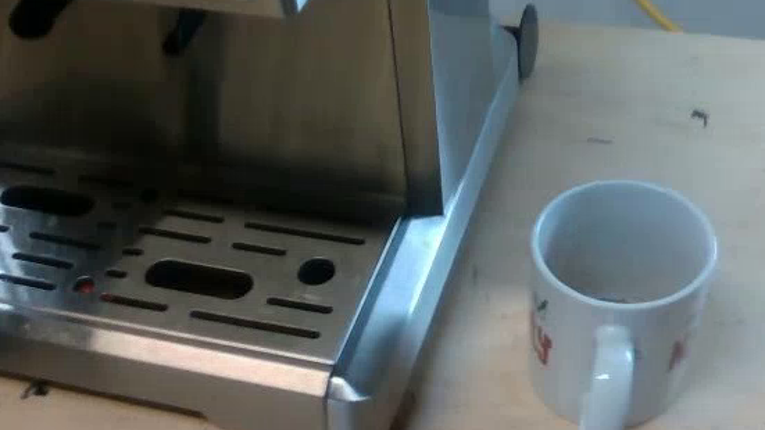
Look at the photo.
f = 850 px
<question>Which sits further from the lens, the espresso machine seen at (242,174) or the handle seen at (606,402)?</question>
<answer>The espresso machine.</answer>
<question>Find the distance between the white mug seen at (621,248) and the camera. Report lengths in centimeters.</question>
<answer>42.8 cm.</answer>
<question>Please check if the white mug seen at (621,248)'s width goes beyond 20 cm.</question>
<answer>No.</answer>
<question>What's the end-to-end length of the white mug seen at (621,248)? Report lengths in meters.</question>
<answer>0.121 m.</answer>
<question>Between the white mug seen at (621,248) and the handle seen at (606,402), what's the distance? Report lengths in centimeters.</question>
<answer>10.6 cm.</answer>
